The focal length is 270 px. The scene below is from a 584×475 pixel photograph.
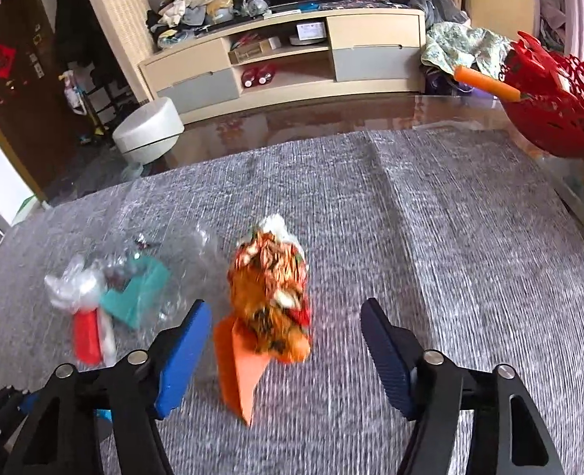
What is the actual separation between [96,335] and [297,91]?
4.508 ft

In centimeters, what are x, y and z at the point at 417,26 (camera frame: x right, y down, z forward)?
(61.2, -100.7, 90.4)

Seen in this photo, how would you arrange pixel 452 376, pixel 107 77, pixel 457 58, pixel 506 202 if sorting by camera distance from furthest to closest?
pixel 107 77
pixel 457 58
pixel 506 202
pixel 452 376

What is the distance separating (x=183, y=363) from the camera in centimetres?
8.1

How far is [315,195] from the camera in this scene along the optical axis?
9.56 inches

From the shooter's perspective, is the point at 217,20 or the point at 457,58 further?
the point at 217,20

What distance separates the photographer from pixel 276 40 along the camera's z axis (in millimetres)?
1164

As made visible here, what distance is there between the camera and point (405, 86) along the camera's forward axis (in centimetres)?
116.5

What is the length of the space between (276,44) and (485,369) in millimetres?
1534

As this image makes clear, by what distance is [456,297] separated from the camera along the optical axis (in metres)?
0.156

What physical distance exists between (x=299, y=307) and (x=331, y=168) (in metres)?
0.174

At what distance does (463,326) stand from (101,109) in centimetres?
232.3

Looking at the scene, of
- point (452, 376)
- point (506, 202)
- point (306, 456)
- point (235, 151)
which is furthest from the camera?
point (235, 151)

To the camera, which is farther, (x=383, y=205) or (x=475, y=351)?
(x=383, y=205)

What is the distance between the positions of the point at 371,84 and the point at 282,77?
0.488 meters

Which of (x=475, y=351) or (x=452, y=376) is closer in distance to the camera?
(x=452, y=376)

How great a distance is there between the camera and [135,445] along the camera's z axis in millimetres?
39

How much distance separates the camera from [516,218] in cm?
18.2

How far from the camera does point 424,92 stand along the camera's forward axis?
1.162 meters

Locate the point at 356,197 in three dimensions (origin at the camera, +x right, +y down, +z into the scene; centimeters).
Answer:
(5.6, -3.5, 23.2)

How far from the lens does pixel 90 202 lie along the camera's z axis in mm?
334

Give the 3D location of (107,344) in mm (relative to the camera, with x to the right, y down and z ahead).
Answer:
(-148, 87, 170)

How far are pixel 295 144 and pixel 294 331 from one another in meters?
0.232
